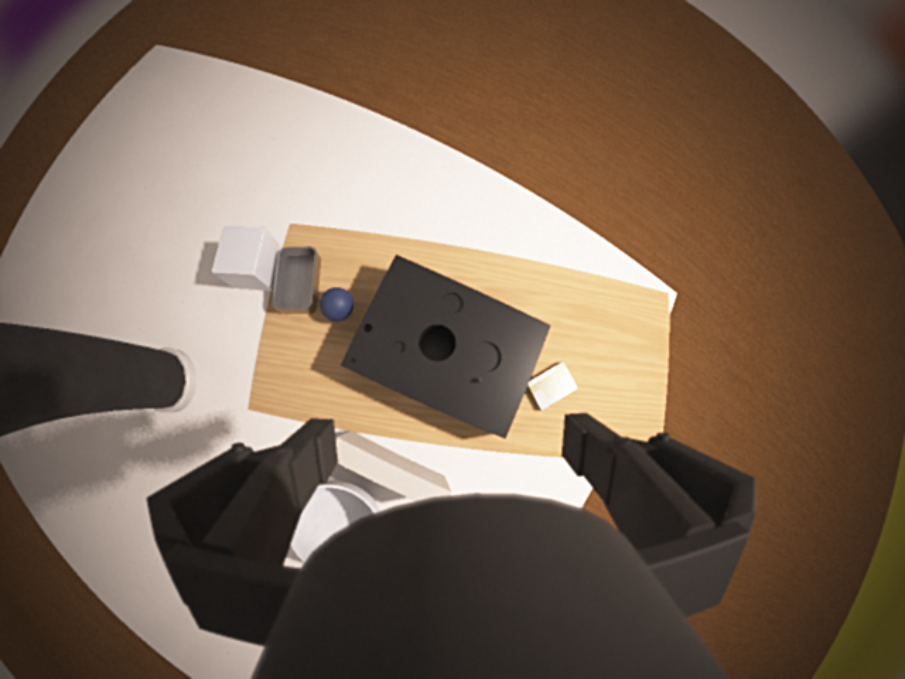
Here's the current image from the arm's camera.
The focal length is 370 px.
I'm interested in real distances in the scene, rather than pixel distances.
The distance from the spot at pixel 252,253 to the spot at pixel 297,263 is 3.0 inches.
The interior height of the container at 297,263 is 0.9 inches.
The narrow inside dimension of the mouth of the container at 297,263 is 1.9 inches.
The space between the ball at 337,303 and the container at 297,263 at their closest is 0.4 inches.
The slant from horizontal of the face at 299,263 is 1 degree.
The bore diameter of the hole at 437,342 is 1.6 inches.
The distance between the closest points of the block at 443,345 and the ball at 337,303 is 1.0 inches.
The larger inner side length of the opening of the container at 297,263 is 3.0 inches.
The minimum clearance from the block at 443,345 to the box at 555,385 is 0.4 inches.
